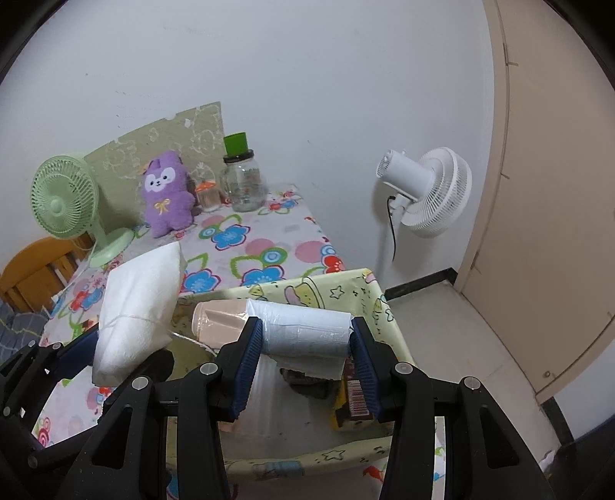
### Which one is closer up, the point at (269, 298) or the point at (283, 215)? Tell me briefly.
Looks like the point at (269, 298).

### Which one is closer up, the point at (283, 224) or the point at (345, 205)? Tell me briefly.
Looks like the point at (283, 224).

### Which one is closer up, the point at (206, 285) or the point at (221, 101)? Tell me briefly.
Looks like the point at (206, 285).

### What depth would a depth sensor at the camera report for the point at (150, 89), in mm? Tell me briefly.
393 mm or so.

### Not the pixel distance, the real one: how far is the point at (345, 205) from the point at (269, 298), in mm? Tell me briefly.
Looks like 630 mm.

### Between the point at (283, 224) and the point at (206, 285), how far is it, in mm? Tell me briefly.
About 206 mm, straight-line.

